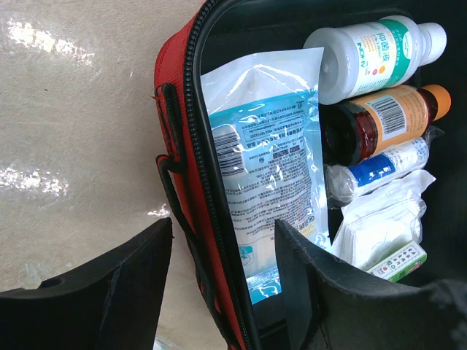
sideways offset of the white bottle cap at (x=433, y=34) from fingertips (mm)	right: 142
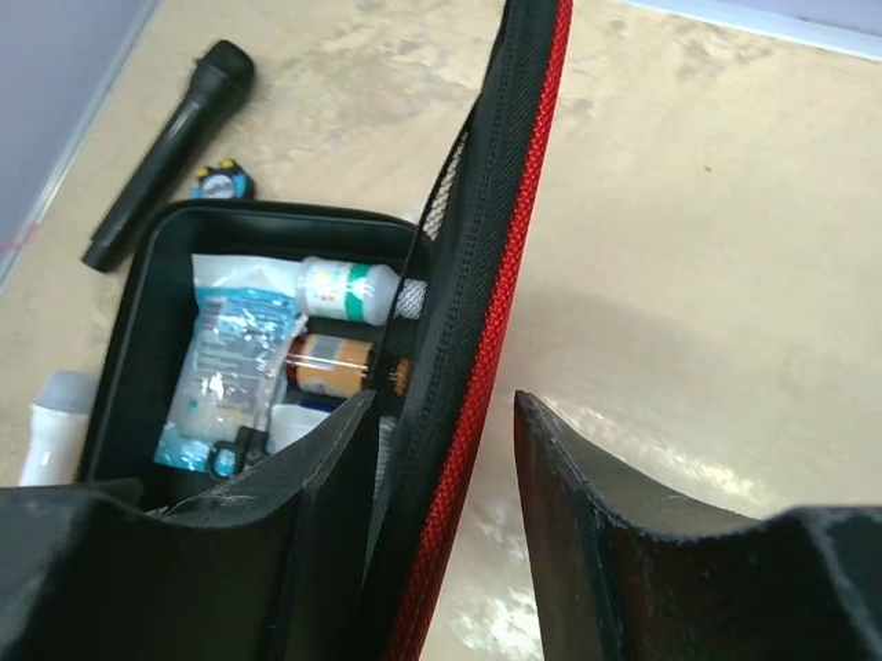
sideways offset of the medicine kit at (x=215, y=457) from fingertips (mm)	left: 182
